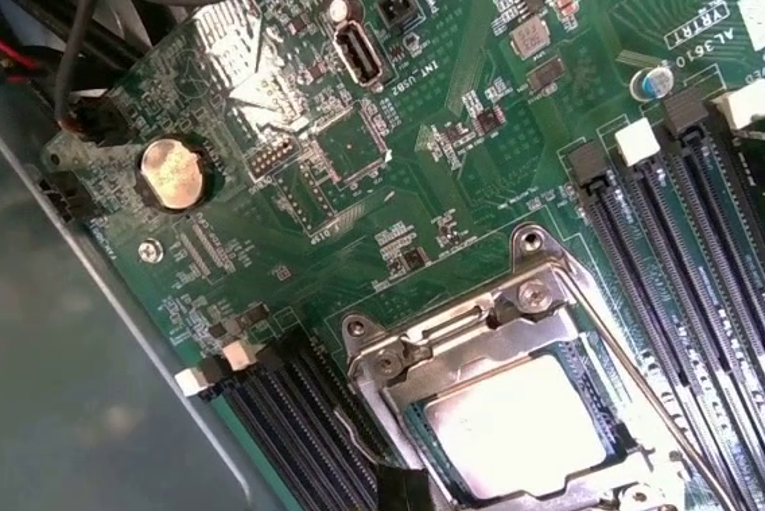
The real-world width of the cpu is close to 4.3 centimetres.
In the real scene, the motherboard at (404, 240) and the cpu at (516, 419) are separated by 6.1 centimetres, point to point.
